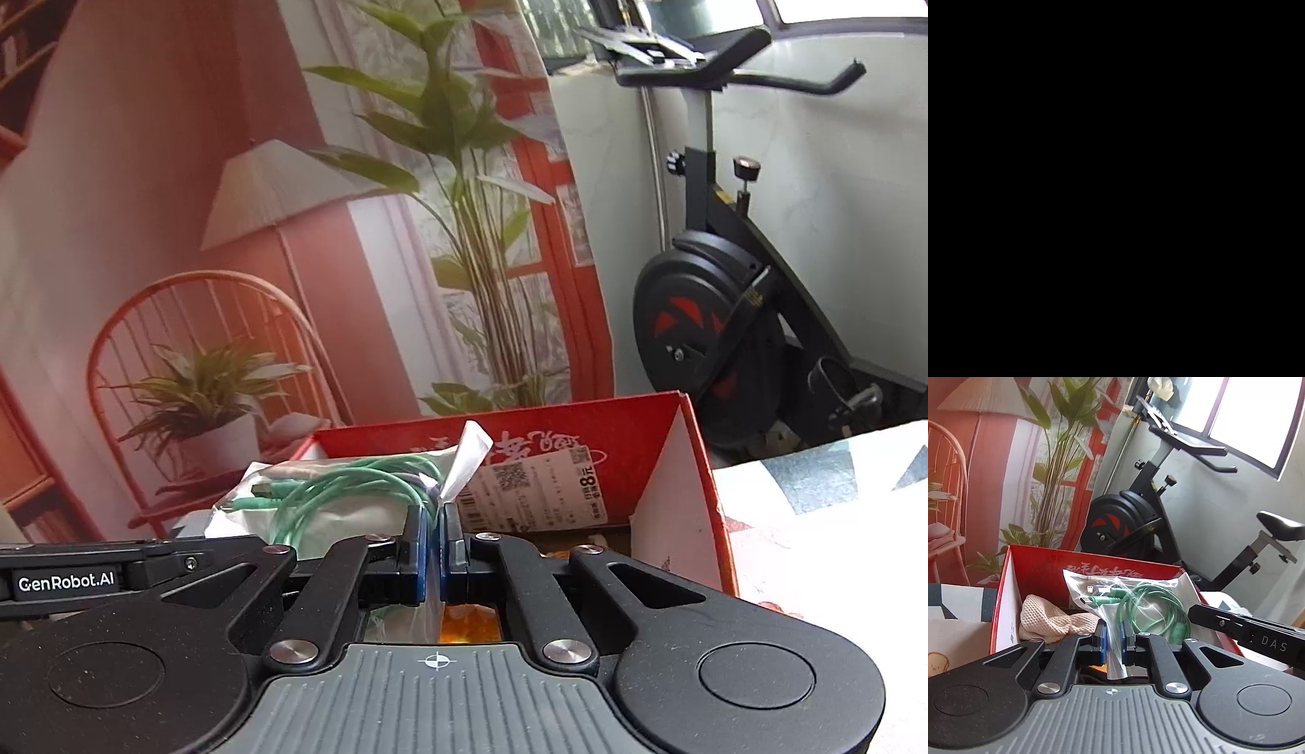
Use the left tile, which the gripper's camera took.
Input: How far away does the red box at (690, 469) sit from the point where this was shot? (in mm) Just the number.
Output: 243
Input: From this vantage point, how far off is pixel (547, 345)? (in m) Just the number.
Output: 0.822
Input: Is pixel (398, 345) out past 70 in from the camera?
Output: No.
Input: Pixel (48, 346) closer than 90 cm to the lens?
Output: Yes.
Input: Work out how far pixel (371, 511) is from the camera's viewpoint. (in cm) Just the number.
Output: 15.0
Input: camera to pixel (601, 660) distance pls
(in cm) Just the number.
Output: 5.5
